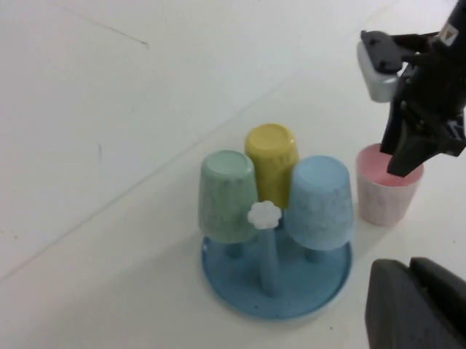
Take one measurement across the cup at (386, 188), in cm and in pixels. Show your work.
Real size ≈ 7.2 cm
Edges: (357, 174), (411, 201)
Size in pixels = sqrt((411 - 357)^2 + (201 - 174)^2) = 60 px
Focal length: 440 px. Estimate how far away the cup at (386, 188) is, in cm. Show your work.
Distance from the camera = focal length * real size / size in pixels = 440 * 7.2 / 60 = 52.8 cm
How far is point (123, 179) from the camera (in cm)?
67.1
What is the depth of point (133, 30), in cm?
57.3
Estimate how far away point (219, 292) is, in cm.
53.9
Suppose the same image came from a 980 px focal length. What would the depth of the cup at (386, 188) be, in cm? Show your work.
Distance from the camera = focal length * real size / size in pixels = 980 * 7.2 / 60 = 117.6 cm
